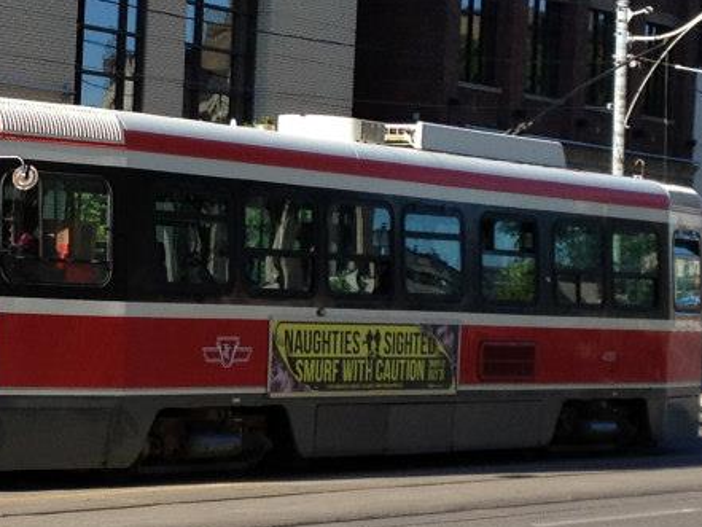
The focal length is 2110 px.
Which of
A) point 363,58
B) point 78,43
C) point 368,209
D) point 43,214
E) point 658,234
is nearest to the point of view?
point 43,214

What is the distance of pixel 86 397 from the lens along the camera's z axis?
17.3m

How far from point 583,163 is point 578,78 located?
2081 centimetres

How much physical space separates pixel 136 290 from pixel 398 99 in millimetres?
27911

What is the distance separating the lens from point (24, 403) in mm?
16752

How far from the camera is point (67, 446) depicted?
1722 cm

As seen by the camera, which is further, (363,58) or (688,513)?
(363,58)

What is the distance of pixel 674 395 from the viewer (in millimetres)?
25319

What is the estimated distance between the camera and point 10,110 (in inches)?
660

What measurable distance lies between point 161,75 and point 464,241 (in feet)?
54.9

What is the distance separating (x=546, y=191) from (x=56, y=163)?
7.30 meters

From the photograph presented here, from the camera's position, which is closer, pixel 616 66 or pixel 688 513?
pixel 688 513

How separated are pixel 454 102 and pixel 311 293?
25711 millimetres

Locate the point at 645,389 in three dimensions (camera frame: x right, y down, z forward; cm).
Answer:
(339, 146, 2466)

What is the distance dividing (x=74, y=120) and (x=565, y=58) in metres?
32.3

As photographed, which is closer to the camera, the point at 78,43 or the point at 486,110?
the point at 78,43

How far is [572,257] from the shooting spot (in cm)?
2329

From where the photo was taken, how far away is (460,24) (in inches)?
1791

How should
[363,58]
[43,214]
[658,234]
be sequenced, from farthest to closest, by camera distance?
[363,58]
[658,234]
[43,214]

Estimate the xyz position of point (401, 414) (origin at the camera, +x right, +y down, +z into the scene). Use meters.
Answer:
(0.50, 1.50, 20.93)

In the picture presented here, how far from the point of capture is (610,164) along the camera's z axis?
32.2m

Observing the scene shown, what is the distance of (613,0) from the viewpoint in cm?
5053

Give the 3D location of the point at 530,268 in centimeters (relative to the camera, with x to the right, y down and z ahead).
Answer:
(191, 5, 2262)
